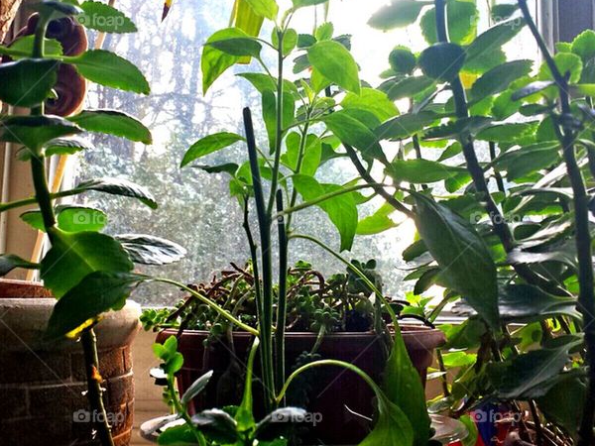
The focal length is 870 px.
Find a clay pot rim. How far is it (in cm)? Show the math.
Pixel: (407, 332)
Edges: (159, 334), (444, 336)
Size in pixels = sqrt((444 - 159)^2 + (336 - 334)^2) = 285 px
True size: about 22.2 cm
Depth = focal length * true size / size in pixels = 870 * 22.2 / 285 = 67.8 cm
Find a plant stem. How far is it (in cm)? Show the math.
Pixel: (266, 257)
Edges: (248, 108), (272, 408)
Size in pixels = sqrt((272 - 248)^2 + (408 - 108)^2) = 301 px
True size: about 18.6 cm
Depth = focal length * true size / size in pixels = 870 * 18.6 / 301 = 53.8 cm
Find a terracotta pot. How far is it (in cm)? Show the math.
Pixel: (323, 384)
Edges: (178, 372), (424, 378)
Size in pixels = sqrt((424 - 178)^2 + (378 - 372)^2) = 246 px
True size: about 18.5 cm
Depth = focal length * true size / size in pixels = 870 * 18.5 / 246 = 65.4 cm
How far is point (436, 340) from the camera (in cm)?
68.2
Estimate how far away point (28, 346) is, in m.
0.595
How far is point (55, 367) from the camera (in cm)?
60.9
